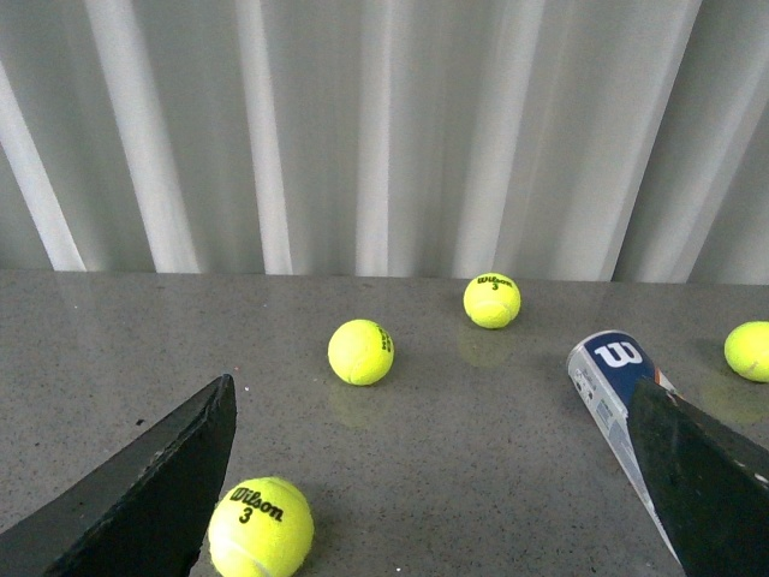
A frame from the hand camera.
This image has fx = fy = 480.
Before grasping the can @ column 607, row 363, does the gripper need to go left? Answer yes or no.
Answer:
no
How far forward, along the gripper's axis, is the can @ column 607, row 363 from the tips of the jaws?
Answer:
10.1 inches
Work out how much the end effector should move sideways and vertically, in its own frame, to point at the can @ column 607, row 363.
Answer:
right 7.4 inches / down 7.6 inches
